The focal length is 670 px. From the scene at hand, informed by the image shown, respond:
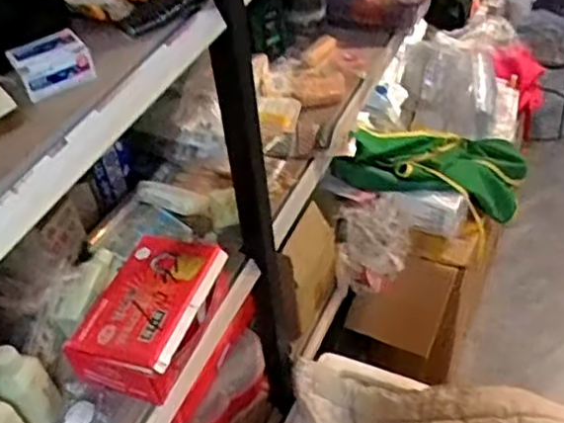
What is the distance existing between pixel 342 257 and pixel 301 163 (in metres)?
0.348

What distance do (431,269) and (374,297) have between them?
0.130m

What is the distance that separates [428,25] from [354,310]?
0.878m

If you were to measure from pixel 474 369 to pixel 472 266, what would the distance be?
64.9cm

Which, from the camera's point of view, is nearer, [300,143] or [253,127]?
[253,127]

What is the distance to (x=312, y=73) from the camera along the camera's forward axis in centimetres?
118.2

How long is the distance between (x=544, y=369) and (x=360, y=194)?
91.1 cm

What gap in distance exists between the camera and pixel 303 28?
49.50 inches

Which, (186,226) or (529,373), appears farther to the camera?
(529,373)

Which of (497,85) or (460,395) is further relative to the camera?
(497,85)

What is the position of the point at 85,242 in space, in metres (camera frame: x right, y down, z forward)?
(-0.255, 0.041, 0.877)

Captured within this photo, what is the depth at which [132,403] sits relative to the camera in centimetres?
71.3

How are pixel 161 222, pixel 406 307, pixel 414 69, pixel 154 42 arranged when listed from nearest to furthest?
pixel 154 42 < pixel 161 222 < pixel 406 307 < pixel 414 69

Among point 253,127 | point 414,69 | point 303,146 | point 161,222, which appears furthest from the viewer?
point 414,69

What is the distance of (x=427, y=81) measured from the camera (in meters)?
1.663

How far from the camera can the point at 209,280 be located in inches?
29.76

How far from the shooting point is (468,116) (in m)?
1.697

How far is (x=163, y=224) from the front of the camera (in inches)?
35.56

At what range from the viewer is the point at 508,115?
5.948 ft

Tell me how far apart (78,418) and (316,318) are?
61.2 centimetres

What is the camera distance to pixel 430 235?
56.42 inches

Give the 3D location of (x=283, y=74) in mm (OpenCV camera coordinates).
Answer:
(4, -243, 1203)

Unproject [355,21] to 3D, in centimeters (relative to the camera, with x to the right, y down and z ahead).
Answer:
(14.9, -38.7, 137.6)
